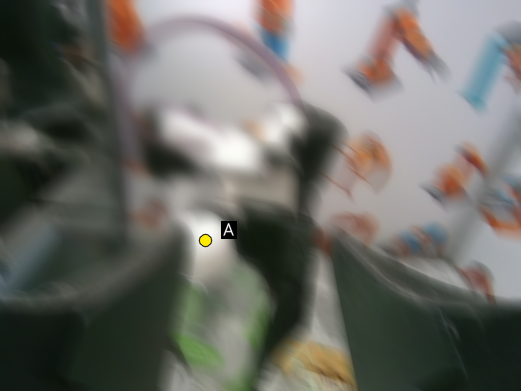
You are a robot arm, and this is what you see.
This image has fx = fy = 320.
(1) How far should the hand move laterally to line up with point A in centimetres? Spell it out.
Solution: Three centimetres left
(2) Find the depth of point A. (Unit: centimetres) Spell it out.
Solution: Seventeen centimetres
